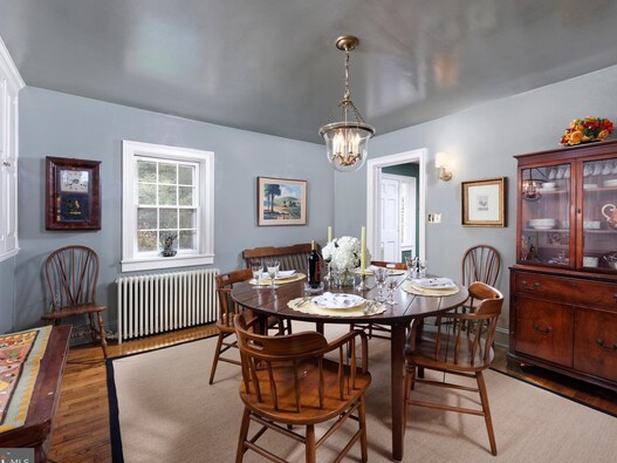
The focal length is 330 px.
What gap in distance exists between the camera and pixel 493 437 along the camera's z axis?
1.76 m

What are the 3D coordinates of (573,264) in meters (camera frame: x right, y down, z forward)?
(2.11, 0.26, 2.47)

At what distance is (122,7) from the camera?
1.96 metres

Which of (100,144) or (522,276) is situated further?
(100,144)

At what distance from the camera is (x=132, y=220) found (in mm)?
3741

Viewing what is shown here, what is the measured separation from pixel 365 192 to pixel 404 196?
1.68 meters

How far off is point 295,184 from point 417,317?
11.8 feet

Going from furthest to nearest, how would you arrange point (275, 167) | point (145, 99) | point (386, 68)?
point (275, 167) → point (145, 99) → point (386, 68)

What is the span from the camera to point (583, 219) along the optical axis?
245 cm

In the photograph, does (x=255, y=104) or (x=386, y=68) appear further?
(x=255, y=104)

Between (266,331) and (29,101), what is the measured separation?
3.12 metres

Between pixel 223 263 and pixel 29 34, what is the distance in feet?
9.25

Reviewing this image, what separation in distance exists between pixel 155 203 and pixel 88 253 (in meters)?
0.87

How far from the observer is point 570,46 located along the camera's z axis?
86.7 inches

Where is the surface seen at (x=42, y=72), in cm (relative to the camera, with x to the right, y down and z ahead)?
(-223, -135, 287)

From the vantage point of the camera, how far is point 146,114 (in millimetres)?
3774

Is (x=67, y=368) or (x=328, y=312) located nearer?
(x=328, y=312)

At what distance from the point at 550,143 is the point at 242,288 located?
3040mm

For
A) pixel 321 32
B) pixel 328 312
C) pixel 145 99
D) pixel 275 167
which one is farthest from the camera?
pixel 275 167

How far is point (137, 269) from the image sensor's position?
3.76 metres

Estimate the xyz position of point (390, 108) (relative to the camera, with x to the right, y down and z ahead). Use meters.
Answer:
(0.92, -1.37, 3.55)

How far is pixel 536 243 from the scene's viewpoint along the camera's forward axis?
2.75 metres

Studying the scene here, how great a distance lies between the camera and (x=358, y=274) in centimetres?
286
